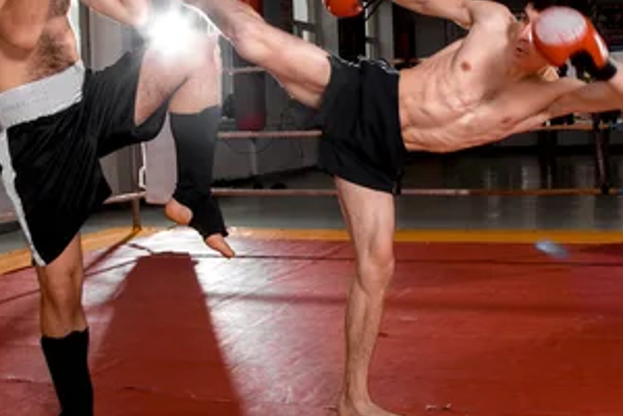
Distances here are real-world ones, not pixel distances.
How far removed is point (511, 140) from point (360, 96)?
1207 cm

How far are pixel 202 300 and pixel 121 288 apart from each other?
19.3 inches

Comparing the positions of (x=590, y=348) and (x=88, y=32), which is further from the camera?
(x=88, y=32)

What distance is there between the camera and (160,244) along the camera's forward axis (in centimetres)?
468

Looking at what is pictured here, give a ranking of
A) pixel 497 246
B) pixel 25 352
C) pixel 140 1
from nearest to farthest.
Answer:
pixel 140 1 < pixel 25 352 < pixel 497 246

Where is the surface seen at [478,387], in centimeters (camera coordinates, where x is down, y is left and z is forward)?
(49, -46, 222)

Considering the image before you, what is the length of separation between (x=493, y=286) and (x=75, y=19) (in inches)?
190

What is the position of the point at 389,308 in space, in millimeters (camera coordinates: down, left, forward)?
(379, -299, 3088)

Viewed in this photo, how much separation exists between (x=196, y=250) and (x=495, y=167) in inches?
255

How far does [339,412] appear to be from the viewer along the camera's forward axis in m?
2.03

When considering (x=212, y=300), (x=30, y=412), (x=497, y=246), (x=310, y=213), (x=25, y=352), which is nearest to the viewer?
(x=30, y=412)

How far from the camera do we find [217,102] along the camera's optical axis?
2223 millimetres

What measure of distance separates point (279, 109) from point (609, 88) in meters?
8.46

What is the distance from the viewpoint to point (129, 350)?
2.71 m

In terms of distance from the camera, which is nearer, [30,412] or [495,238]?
[30,412]

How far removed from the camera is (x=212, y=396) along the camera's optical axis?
7.34 feet

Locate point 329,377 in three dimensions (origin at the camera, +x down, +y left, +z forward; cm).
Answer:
(48, -5, 235)

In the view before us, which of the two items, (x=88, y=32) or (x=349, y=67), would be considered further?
(x=88, y=32)

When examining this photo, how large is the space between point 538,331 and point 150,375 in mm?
1274

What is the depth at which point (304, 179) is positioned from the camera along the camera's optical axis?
9.56 metres

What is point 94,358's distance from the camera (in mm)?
2650

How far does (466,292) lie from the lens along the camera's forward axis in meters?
3.29

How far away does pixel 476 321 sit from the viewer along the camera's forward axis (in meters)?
2.87
